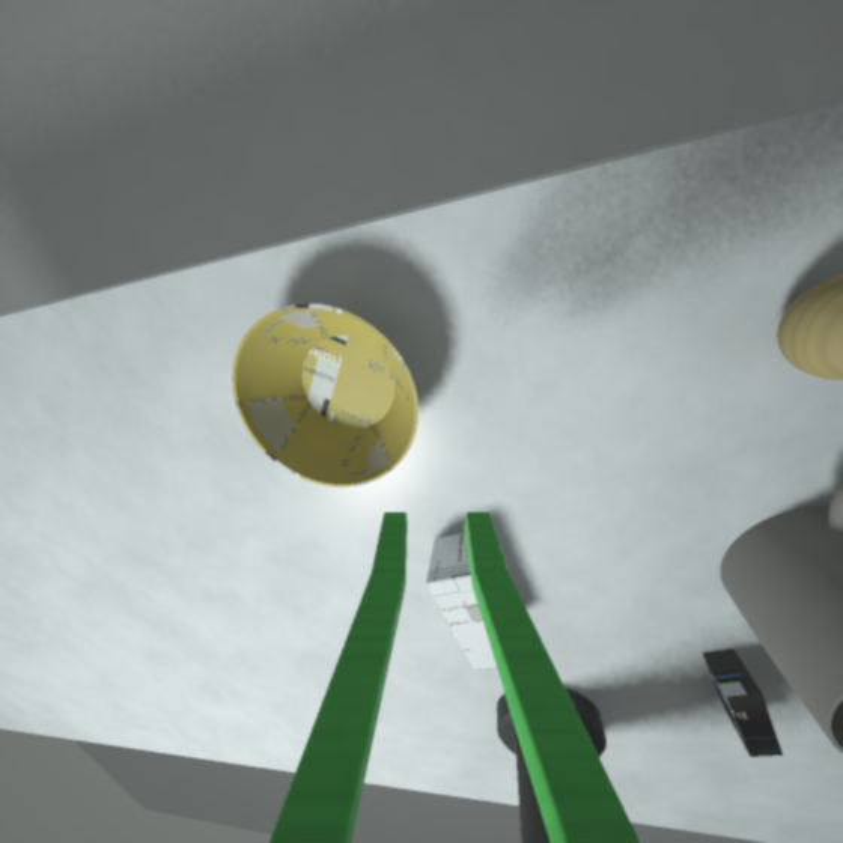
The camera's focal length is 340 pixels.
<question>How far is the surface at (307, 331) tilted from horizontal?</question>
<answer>59°</answer>
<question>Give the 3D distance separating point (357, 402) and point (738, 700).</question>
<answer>0.311 metres</answer>
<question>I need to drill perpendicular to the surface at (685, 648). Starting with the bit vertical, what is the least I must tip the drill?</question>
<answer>0°</answer>
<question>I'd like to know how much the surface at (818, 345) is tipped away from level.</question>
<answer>62°</answer>
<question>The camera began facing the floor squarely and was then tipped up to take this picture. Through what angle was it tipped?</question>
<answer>26°</answer>
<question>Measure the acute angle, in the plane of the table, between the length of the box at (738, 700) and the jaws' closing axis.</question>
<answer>60°</answer>
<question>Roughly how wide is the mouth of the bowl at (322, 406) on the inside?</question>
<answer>0.095 metres</answer>
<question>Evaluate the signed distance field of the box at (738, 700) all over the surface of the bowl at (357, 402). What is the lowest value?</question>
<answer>0.265 metres</answer>
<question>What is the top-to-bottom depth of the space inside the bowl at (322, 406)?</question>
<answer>0.035 metres</answer>
